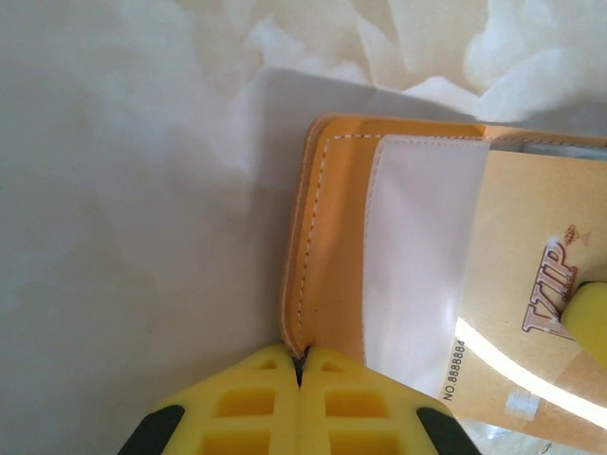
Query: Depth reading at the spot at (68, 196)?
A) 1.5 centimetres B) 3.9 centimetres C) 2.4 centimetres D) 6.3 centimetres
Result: D)
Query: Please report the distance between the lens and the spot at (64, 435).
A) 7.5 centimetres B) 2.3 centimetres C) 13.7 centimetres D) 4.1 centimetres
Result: A)
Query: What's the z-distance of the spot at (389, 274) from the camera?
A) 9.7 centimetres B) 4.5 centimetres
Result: A)
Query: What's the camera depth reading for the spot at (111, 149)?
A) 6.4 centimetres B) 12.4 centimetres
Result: A)
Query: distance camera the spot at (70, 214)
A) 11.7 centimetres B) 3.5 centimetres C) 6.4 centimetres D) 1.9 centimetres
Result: C)
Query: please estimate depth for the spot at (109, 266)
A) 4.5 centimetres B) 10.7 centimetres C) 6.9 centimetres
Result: C)
